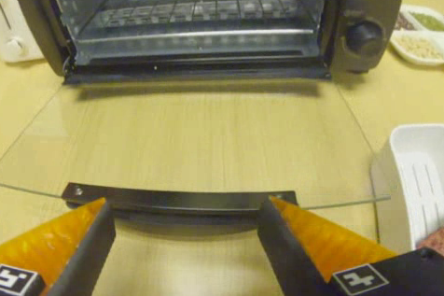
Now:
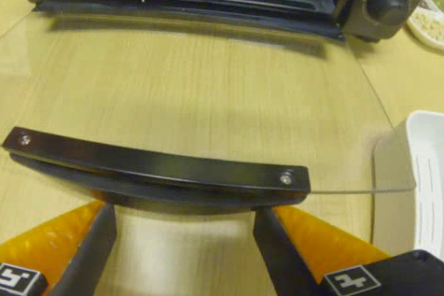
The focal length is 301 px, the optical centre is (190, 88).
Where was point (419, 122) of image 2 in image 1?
[405, 136]
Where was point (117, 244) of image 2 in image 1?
[154, 268]
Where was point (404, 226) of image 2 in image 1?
[404, 228]
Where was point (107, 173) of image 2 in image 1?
[141, 208]
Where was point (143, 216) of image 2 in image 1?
[166, 243]
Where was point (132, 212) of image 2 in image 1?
[157, 240]
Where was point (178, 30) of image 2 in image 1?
[189, 90]
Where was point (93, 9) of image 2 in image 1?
[114, 79]
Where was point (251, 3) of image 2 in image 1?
[247, 58]
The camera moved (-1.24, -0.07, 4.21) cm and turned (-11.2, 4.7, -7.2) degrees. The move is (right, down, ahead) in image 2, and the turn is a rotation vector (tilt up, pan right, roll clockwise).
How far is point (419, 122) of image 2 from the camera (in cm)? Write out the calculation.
Match in image 1: (405, 136)
Lens distortion: too large to triangulate
Estimated depth ≈ 15.7 cm
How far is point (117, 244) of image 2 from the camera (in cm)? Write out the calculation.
Match in image 1: (154, 268)
Lens distortion: too large to triangulate
Estimated depth ≈ 13.8 cm
